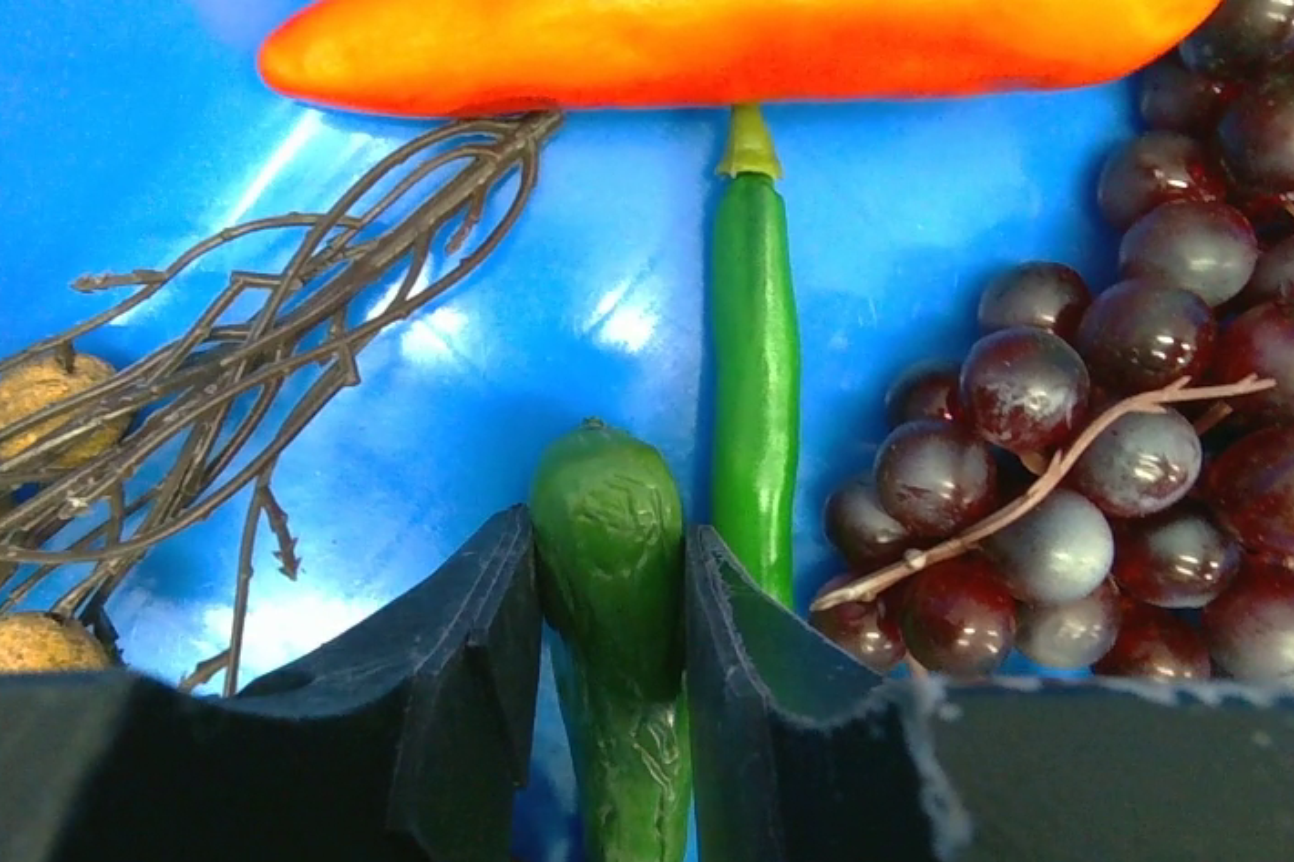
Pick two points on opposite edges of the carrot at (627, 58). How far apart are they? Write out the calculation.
True span ≈ 13.3 cm
Endpoints: (259, 58), (1156, 58)
Span in the image = 1156 − 259 = 897 px
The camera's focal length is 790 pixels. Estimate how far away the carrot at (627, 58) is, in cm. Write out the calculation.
Depth = focal length × true span / span in the image = 790 × 13.3 / 897 = 11.7 cm
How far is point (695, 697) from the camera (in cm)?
11.7
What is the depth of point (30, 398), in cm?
12.5
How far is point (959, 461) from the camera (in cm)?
13.1
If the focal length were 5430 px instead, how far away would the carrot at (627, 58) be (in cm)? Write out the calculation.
Depth = focal length × true span / span in the image = 5430 × 13.3 / 897 = 80.5 cm
